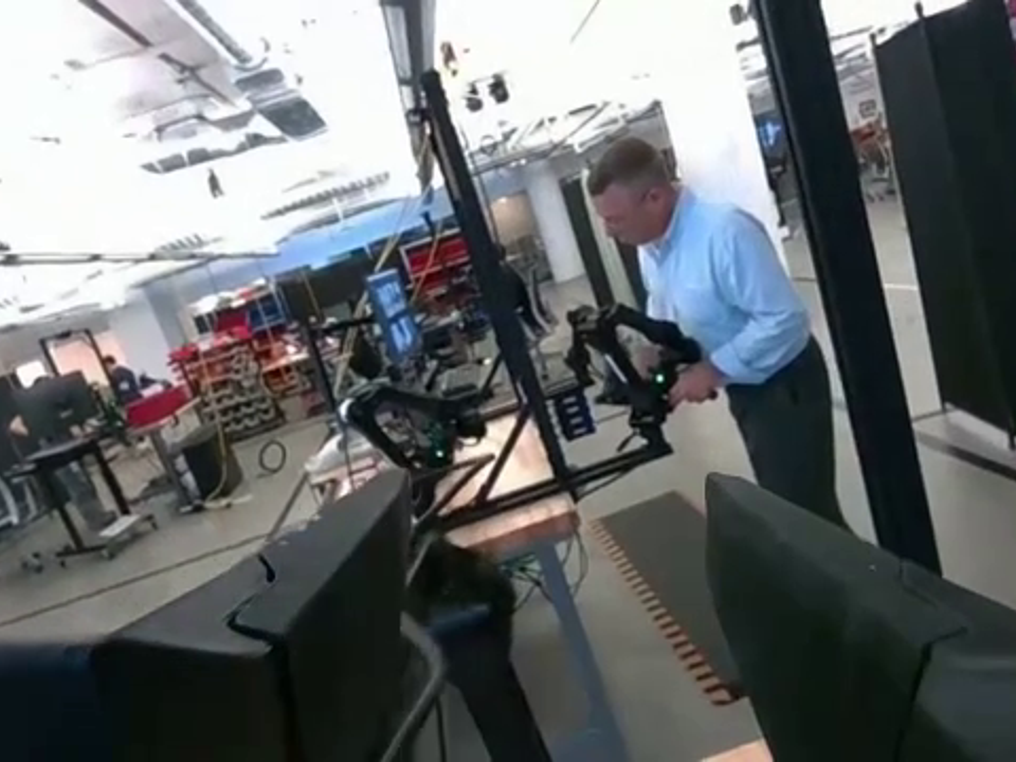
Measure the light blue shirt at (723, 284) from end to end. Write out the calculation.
Real size: about 44.1 cm
Endpoints: (665, 234), (800, 351)
Apparent size = sqrt((800 - 665)^2 + (351 - 234)^2) = 179 px
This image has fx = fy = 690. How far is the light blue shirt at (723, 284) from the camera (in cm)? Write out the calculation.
Depth = focal length * real size / apparent size = 690 * 44.1 / 179 = 170.0 cm
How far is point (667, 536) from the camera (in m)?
3.19
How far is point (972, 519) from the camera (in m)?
2.41
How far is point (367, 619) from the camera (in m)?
0.08
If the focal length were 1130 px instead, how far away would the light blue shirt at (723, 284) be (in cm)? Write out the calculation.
Depth = focal length * real size / apparent size = 1130 * 44.1 / 179 = 278.4 cm
